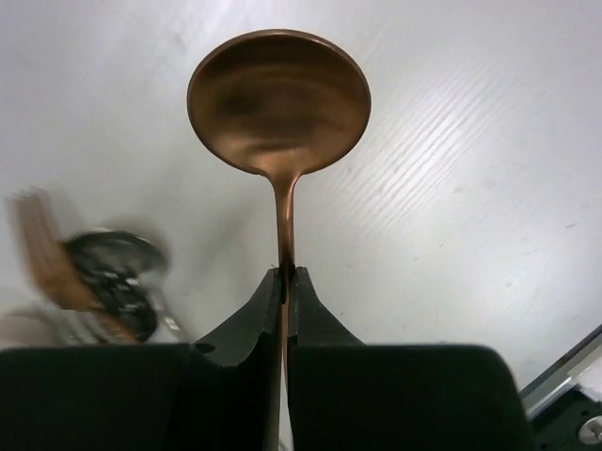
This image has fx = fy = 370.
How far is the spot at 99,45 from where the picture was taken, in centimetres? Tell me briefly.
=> The spot at 99,45 sits 15.6 centimetres from the camera.
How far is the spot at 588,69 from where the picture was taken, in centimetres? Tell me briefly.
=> The spot at 588,69 sits 18.2 centimetres from the camera.
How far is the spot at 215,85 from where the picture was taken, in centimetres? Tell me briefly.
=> The spot at 215,85 sits 11.5 centimetres from the camera.
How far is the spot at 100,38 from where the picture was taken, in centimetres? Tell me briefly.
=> The spot at 100,38 sits 15.5 centimetres from the camera.
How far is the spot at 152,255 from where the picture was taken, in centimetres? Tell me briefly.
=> The spot at 152,255 sits 18.8 centimetres from the camera.
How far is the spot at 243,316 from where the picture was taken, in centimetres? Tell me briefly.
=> The spot at 243,316 sits 9.4 centimetres from the camera.
